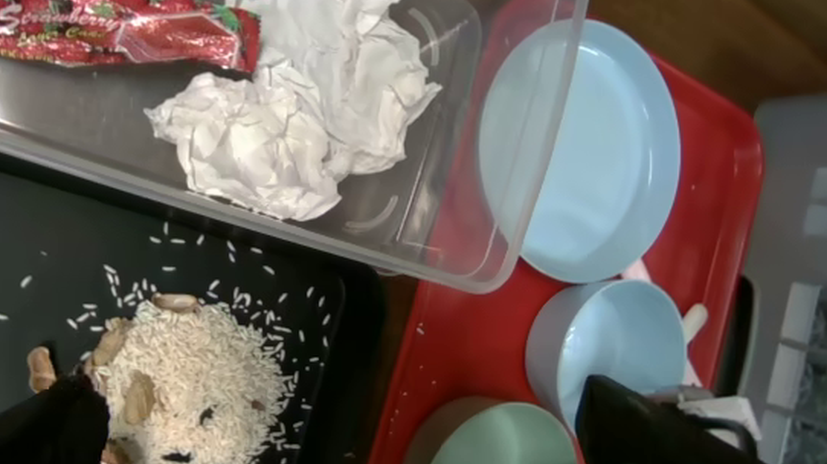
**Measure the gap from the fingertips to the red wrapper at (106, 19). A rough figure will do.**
231 mm

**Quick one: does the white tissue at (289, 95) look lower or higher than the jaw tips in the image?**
higher

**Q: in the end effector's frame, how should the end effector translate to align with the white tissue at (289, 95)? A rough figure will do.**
left 31 mm, up 16 mm

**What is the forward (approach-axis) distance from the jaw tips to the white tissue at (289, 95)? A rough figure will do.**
211 mm

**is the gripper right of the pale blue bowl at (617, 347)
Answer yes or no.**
no

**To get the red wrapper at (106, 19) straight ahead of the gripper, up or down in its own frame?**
up

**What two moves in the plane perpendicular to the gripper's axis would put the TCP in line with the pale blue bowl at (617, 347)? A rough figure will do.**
right 212 mm, down 181 mm

